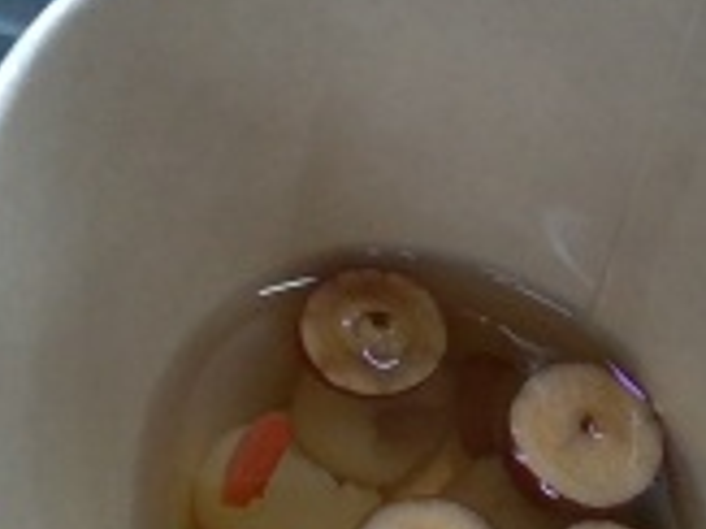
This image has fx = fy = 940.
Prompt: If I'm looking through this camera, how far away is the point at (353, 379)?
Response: 13.5cm.

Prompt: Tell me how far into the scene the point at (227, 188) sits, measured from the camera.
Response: 12.5cm.

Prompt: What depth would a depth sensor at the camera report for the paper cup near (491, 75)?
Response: 12.5cm.

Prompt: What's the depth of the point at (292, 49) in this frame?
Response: 11.6cm.

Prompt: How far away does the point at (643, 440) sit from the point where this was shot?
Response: 12.8cm.

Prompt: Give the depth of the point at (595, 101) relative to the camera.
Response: 11.9cm.

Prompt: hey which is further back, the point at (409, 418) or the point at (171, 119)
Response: The point at (409, 418).

